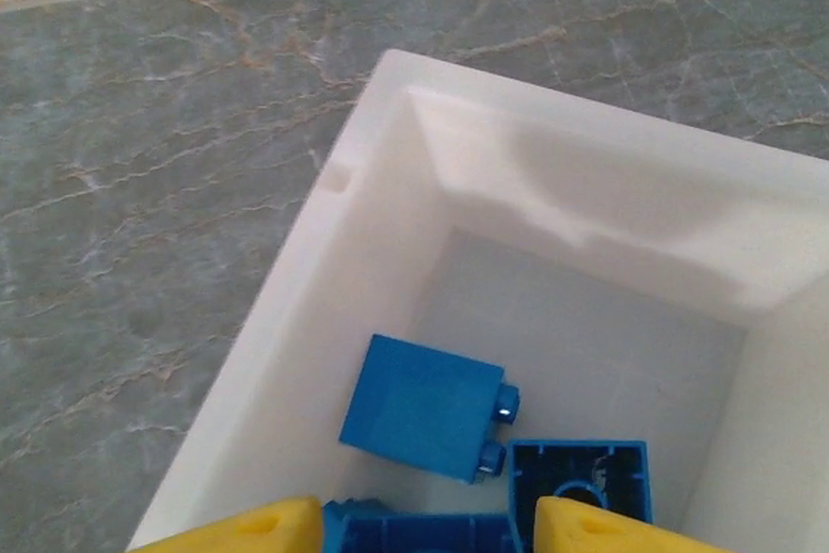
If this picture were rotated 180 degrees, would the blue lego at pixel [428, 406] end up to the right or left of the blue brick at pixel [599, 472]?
right

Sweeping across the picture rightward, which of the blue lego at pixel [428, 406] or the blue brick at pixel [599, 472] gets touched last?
the blue brick

